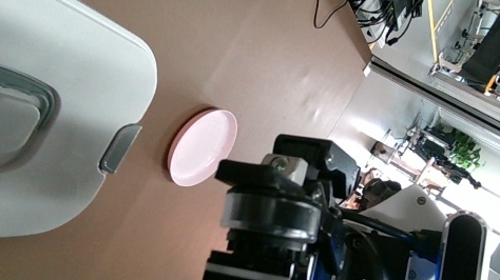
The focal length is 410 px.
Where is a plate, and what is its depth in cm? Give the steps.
Pixel: (206, 139)
Opposite edges: (173, 180), (228, 112)
Size in the image = sqrt((228 - 173)^2 + (180 - 112)^2) = 87 px
True size: about 18.4 cm
Distance = focal length * true size / size in the image = 410 * 18.4 / 87 = 86.7 cm
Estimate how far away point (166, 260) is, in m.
1.03
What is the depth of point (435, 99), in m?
1.43
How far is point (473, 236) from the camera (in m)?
0.23
